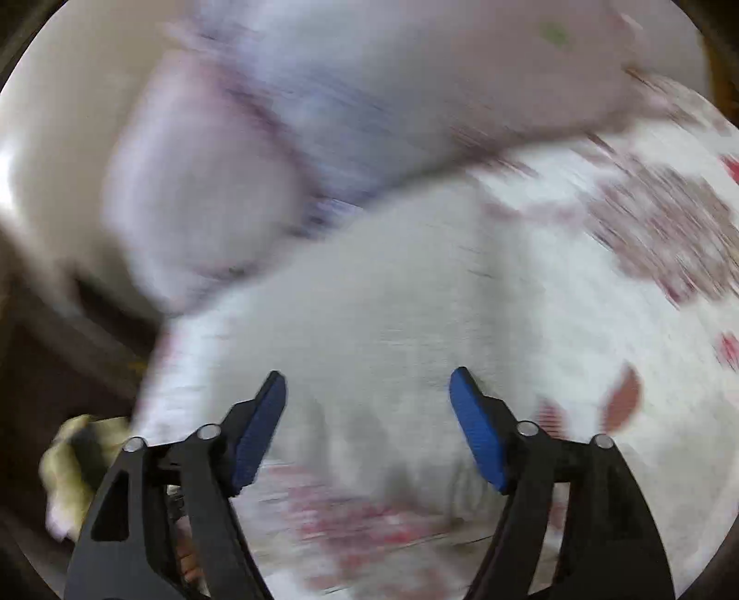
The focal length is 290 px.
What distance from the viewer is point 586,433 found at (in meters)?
0.09

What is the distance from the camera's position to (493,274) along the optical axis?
16.6cm

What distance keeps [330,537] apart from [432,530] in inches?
2.75

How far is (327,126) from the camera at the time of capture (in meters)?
0.24

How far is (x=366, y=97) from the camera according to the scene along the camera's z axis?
0.656 ft

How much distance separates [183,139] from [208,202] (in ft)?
0.30

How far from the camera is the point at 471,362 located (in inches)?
5.81

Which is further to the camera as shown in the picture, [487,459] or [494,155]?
[494,155]

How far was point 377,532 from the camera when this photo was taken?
122 millimetres

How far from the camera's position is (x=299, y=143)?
0.27 m

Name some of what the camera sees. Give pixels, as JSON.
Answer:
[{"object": "yellowish cloth", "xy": [74, 453]}]

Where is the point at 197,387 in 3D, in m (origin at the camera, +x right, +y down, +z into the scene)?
(-0.249, 0.122, 0.347)

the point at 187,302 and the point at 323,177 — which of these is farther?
the point at 187,302

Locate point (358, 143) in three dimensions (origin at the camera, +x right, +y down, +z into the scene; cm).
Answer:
(-1.1, -15.6, 24.9)

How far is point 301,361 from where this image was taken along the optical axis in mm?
238

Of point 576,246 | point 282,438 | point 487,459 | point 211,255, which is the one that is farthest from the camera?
point 211,255

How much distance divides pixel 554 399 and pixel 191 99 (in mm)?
426

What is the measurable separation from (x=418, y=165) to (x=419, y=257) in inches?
4.38
